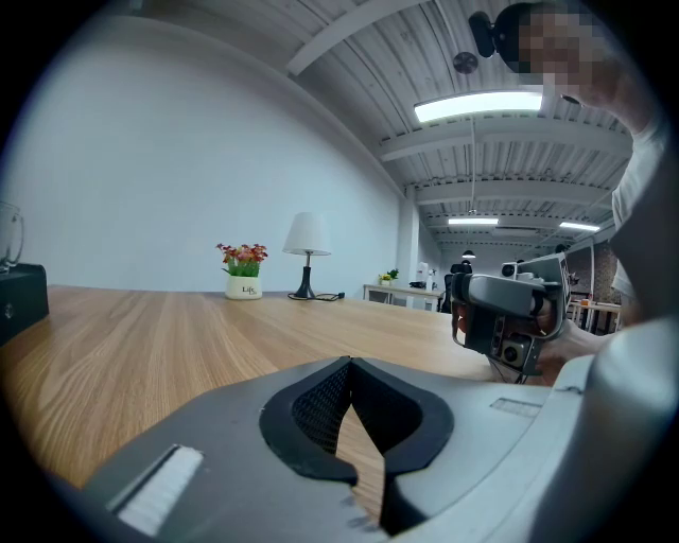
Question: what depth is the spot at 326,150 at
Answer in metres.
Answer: Estimated at 1.451 m.

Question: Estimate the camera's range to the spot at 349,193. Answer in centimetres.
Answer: I'd say 179.3 cm.

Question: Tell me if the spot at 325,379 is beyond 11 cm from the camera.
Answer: no

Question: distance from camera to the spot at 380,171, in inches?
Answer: About 89.9 in.

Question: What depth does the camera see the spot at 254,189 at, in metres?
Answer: 1.005 m.

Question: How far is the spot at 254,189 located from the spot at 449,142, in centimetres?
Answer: The distance is about 234.7 cm.

